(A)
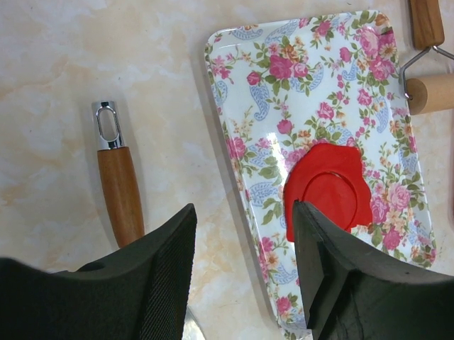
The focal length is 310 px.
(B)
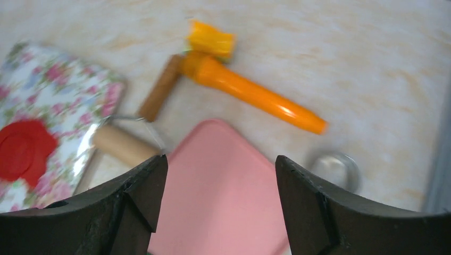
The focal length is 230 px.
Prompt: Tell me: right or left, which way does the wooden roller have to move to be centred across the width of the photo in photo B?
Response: Right.

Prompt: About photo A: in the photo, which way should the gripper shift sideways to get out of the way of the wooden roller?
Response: Left.

